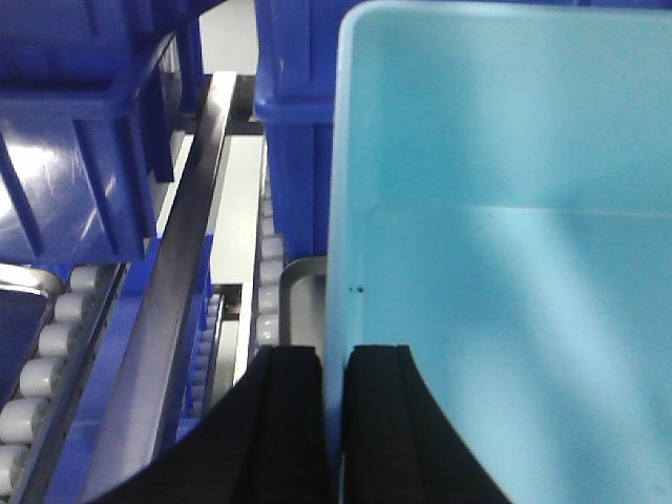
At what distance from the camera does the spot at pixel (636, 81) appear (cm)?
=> 21.5 cm
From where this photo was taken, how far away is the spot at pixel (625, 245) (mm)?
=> 242 mm
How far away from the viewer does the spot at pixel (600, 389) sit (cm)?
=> 21.5 cm
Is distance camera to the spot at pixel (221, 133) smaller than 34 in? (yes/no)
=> yes
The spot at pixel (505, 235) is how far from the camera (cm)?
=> 23.9 cm
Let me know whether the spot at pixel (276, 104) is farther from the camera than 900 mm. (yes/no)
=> no
